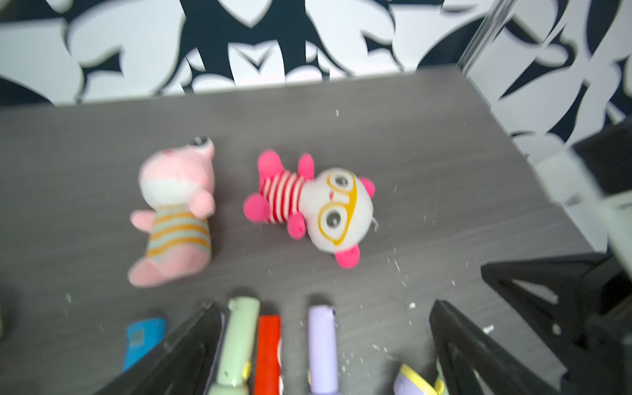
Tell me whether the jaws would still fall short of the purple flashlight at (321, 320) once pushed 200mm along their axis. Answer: no
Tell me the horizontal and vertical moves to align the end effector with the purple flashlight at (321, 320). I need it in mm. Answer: 1mm left, 185mm down
